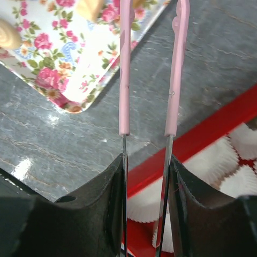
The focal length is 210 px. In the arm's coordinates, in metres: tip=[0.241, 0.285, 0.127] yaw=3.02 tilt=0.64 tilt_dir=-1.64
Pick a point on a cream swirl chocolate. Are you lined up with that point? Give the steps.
Cream swirl chocolate: pixel (0, 33)
Going straight down, the gripper lands at: (150, 124)
Error right in the picture ≈ -0.160 m
Error up in the picture ≈ 0.103 m
Picture right, in the arm's axes = (cos(yaw), sin(yaw)) = (cos(3.02), sin(3.02)) = (-0.993, 0.121)
Picture up, in the arm's axes = (-sin(yaw), cos(yaw)) = (-0.121, -0.993)
Move = error right × picture right + error up × picture up = -0.160 × (-0.993, 0.121) + 0.103 × (-0.121, -0.993) = (0.146, -0.122) m
New position = tip + move = (0.241, 0.285) + (0.146, -0.122) = (0.387, 0.163) m
Distance to move = √(0.146² + (-0.122)²) = 0.190 m
Lined up (within 0.02 m)? 0.190 ≥ 0.02, so no
